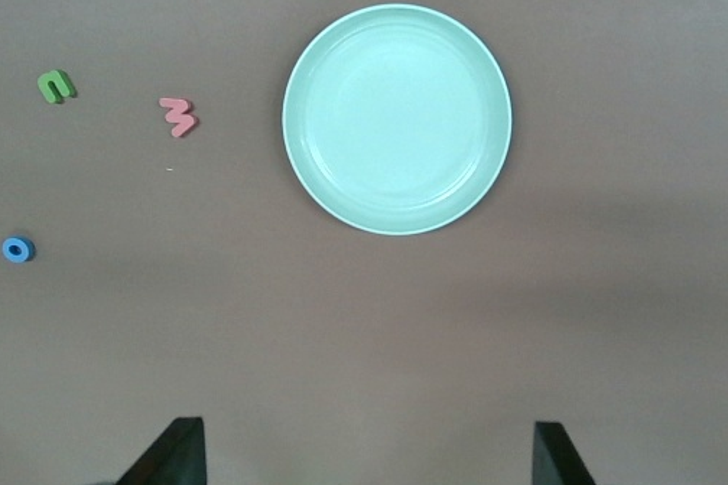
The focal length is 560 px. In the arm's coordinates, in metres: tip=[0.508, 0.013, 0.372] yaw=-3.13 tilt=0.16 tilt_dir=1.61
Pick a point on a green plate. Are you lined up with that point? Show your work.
Green plate: pixel (397, 119)
Where the gripper would land: (392, 184)
Gap right in the picture ≈ 0.007 m
Gap up in the picture ≈ 0.060 m
Picture right, in the arm's axes = (cos(yaw), sin(yaw)) = (cos(-3.13), sin(-3.13)) = (-1.000, -0.012)
Picture up, in the arm's axes = (-sin(yaw), cos(yaw)) = (0.012, -1.000)
Move = gap right * picture right + gap up * picture up = 0.007 * (-1.000, -0.012) + 0.060 * (0.012, -1.000) = (-0.006, -0.060) m
Target = tip + move = (0.508, 0.013) + (-0.006, -0.060) = (0.502, -0.047) m
Length of the move = sqrt((-0.006)^2 + (-0.060)^2) = 0.060 m
Lined up (within 0.02 m)? 0.060 >= 0.02, so no
